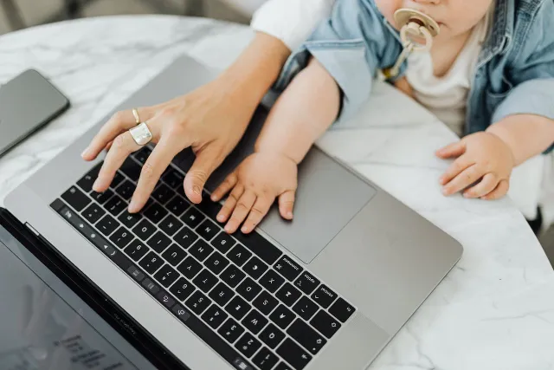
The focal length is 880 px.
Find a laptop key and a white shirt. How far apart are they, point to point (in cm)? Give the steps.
Laptop key: at (306, 336), depth ≈ 68.4 cm
White shirt: at (448, 84), depth ≈ 83.9 cm
Difference in the image plane ≈ 25.5 cm
Depth difference = 83.9 - 68.4 = 15.5 cm
Straight-line distance = √(difference in the image plane² + depth difference²) = √(25.5² + 15.5²) = 29.8 cm
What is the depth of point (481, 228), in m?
0.748
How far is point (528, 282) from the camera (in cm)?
72.6
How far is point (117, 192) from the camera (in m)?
0.743
